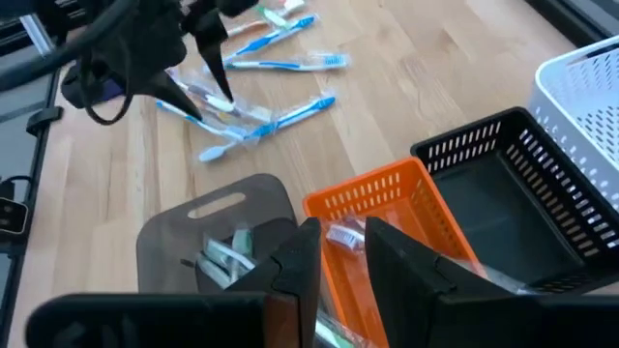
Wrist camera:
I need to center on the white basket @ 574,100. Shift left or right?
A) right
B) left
A
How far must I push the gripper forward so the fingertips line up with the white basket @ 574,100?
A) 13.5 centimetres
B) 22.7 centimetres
B
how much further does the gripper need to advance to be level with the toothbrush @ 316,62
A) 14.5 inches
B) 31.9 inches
A
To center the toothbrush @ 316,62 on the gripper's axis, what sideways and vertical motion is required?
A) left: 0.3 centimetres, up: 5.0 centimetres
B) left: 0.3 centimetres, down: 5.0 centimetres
A
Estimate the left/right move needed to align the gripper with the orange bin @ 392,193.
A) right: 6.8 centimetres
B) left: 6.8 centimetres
A
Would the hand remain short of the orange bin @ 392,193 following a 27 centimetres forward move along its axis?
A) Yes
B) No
B
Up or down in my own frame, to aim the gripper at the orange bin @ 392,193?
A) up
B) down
B
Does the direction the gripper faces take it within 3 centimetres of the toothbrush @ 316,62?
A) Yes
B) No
B
